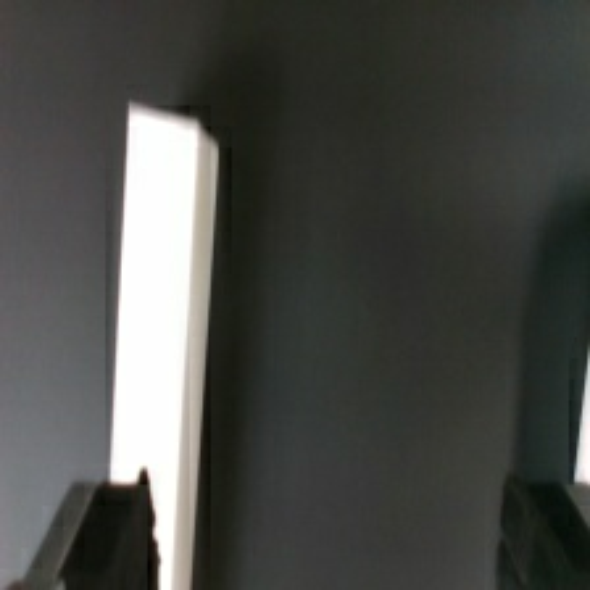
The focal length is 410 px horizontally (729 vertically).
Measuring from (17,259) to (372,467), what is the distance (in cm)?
13.8

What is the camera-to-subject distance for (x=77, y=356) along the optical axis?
0.154 meters

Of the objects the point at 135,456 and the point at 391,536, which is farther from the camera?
the point at 391,536

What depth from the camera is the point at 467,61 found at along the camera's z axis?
0.150 metres

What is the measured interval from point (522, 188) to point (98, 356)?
15.9cm

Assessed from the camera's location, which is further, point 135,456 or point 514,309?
point 514,309

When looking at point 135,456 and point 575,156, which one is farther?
point 575,156

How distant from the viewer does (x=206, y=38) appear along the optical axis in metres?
0.150

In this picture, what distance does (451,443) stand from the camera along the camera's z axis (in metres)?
0.156

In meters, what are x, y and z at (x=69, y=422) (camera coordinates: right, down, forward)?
(-0.085, 0.028, 0.155)

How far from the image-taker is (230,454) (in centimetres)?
15.6

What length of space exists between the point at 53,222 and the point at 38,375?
0.106 feet

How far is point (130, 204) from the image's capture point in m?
0.121

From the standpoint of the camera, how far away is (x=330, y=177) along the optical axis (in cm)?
15.2

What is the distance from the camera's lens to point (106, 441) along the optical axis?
15.5 cm

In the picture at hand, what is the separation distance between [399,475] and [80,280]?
125mm

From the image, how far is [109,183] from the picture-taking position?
5.96 inches

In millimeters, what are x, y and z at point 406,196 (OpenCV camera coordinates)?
(39, -19, 152)

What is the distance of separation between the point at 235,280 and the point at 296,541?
6.0cm

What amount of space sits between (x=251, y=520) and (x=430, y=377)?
74 millimetres

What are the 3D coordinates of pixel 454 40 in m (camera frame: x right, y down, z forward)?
(0.056, -0.050, 0.150)
